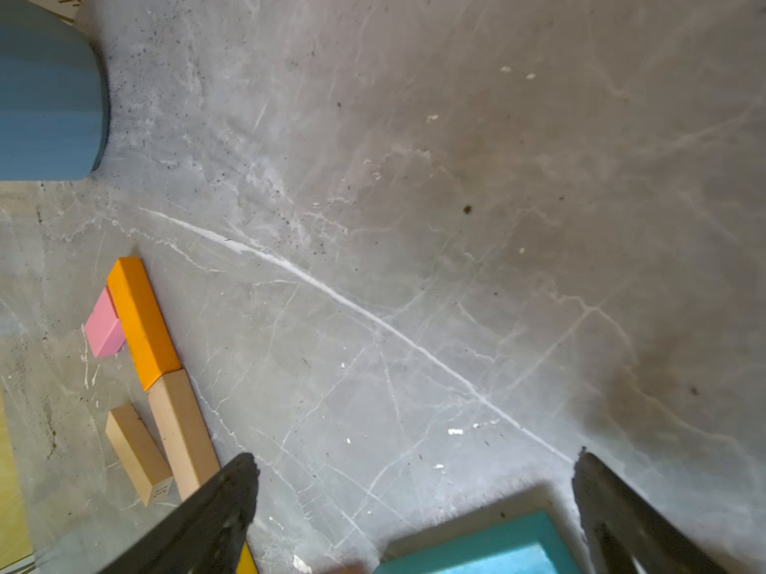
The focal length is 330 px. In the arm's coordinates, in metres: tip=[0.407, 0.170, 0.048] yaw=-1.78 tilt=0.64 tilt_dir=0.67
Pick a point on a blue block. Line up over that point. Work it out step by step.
Blue block: at (481, 549)
Going straight down, the gripper lands at: (462, 415)
Gap right in the image: about 0.012 m
Gap up in the image: about -0.040 m
Image right, in the arm's axes = (cos(yaw), sin(yaw)) = (cos(-1.78), sin(-1.78)) = (-0.208, -0.978)
Image up, in the arm's axes = (-sin(yaw), cos(yaw)) = (0.978, -0.208)
Move = gap right * image right + gap up * image up = 0.012 * (-0.208, -0.978) + (-0.040) * (0.978, -0.208) = (-0.042, -0.003) m
Target = tip + move = (0.407, 0.170) + (-0.042, -0.003) = (0.365, 0.167) m
Distance to move = sqrt((-0.042)^2 + (-0.003)^2) = 0.042 m
Already lined up (within 0.02 m)? 0.042 >= 0.02, so no
